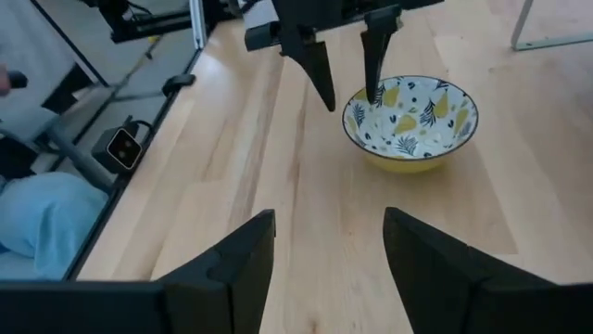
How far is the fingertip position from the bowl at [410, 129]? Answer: 10.0 inches.
